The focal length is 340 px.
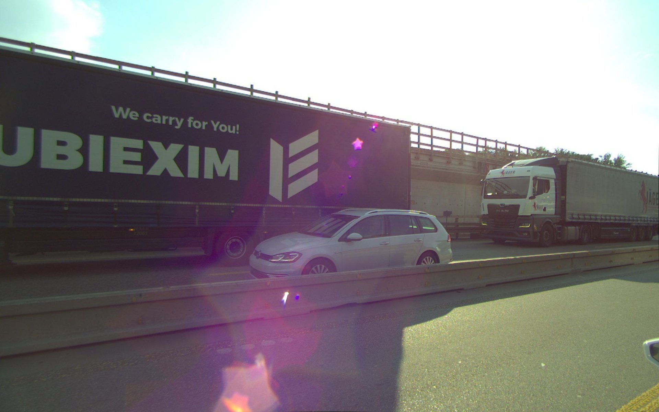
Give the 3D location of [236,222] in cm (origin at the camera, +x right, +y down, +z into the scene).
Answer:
(-227, 33, 809)

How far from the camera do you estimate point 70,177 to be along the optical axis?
6506 mm

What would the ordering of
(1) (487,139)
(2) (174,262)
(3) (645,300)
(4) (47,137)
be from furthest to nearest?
(1) (487,139)
(2) (174,262)
(4) (47,137)
(3) (645,300)

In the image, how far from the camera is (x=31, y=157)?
6.18 m

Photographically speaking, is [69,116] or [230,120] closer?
[69,116]

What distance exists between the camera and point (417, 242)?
704 cm

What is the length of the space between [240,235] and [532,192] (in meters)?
12.7

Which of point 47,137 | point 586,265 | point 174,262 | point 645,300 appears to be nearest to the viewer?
point 645,300

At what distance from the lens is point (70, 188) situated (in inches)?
255

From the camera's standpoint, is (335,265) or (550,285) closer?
(335,265)

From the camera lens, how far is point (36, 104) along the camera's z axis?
6.21 m

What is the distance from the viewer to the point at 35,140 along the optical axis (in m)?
6.19

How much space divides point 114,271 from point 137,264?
76 centimetres

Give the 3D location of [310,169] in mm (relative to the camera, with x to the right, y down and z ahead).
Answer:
(-585, -996, 9060)

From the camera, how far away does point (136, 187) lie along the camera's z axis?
7066mm

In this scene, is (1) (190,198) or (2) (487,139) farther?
(2) (487,139)

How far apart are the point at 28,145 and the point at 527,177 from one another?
16.5 meters

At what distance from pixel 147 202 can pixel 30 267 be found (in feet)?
9.51

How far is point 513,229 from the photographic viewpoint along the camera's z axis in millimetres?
15113

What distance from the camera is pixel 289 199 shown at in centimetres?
878

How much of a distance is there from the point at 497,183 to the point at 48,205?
1765cm

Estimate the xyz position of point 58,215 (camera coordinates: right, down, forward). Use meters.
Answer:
(-5.16, 0.13, 6.38)

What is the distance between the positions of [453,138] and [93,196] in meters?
19.8
